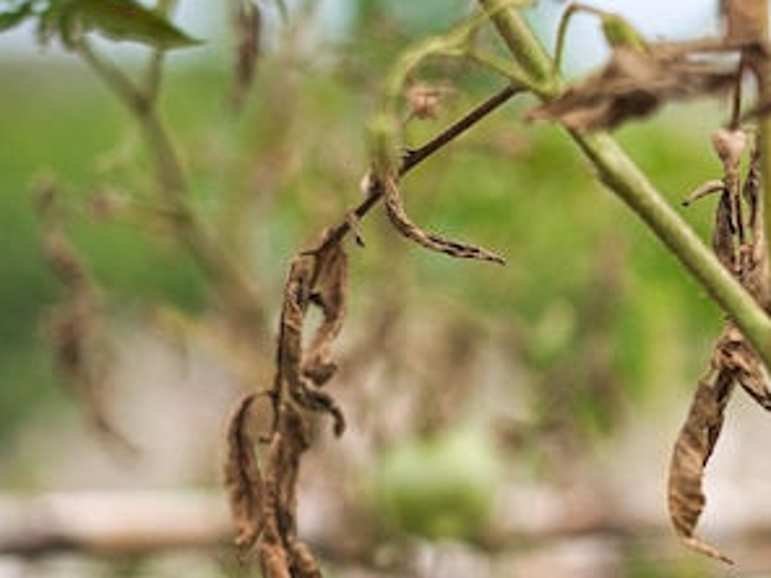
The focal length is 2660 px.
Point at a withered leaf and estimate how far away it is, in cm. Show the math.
Pixel: (730, 339)
Endpoints: (694, 548), (746, 136)
Apparent size = √((746 − 694)² + (548 − 136)²) = 415 px
Real size ≈ 9.7 cm
Distance = focal length × real size ÷ apparent size = 2660 × 9.7 ÷ 415 = 62.2 cm
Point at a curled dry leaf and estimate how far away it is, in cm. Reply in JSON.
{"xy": [277, 477], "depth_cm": 67.3}
